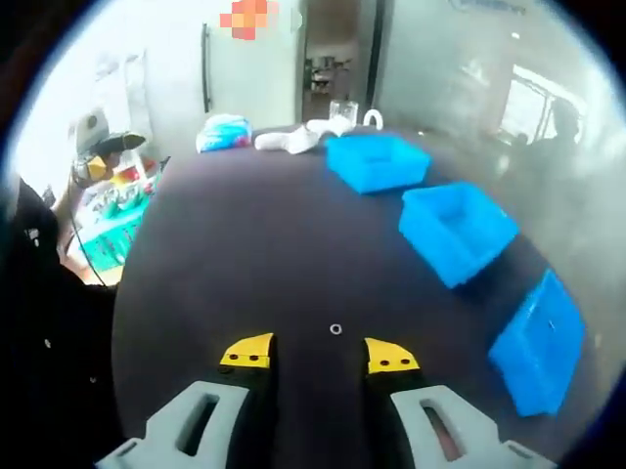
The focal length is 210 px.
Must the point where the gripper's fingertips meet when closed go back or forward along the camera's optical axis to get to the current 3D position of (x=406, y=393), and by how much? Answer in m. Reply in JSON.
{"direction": "back", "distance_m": 0.073}

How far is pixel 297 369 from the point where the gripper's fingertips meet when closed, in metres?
0.054

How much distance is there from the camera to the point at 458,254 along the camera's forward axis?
17.5cm

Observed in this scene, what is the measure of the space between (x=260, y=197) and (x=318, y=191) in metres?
0.085

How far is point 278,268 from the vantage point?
202mm

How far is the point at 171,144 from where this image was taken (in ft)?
4.076

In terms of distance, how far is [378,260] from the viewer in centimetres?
21.8

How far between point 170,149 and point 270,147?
1580mm

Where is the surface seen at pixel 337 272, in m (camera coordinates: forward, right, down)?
(0.204, 0.014, 0.031)

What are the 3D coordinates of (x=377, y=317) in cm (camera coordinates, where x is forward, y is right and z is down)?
(17.2, 4.7, 6.8)

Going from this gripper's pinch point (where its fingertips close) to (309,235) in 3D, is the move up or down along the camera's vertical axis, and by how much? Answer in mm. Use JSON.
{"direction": "up", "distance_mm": 61}

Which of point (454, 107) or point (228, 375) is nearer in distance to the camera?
point (228, 375)

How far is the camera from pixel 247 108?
1.289 m

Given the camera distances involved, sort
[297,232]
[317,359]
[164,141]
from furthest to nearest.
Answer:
[164,141] > [297,232] > [317,359]

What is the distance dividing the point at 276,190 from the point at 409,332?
257 mm

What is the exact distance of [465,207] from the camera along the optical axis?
28.0cm

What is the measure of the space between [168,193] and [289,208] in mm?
235

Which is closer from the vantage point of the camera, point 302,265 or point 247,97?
point 302,265

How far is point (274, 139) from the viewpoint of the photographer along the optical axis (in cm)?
39.5

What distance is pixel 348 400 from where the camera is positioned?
121mm

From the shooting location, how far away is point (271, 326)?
6.29 inches

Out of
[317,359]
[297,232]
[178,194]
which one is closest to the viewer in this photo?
[317,359]

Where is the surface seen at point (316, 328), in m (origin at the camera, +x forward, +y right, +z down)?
(0.162, -0.006, 0.073)

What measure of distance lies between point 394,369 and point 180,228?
0.927ft

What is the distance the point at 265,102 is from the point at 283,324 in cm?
165.8

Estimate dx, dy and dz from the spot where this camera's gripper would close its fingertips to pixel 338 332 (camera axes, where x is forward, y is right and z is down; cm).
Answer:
(3.2, 0.1, 2.0)

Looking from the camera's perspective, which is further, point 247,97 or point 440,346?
point 247,97
